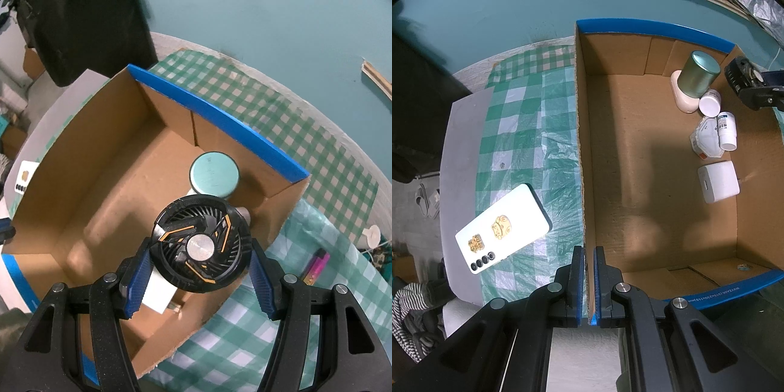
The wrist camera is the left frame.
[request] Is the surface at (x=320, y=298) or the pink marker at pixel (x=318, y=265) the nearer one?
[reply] It looks like the surface at (x=320, y=298) is nearer.
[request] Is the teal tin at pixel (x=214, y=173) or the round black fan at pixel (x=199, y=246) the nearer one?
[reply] It looks like the round black fan is nearer.
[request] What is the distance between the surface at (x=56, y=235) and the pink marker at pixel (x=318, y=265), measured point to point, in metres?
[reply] They're about 0.398 m apart.
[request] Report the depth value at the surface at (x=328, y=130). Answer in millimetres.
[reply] 569 mm.
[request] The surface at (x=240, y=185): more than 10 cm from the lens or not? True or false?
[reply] true
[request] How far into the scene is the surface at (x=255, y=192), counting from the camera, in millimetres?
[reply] It's 234 mm away.
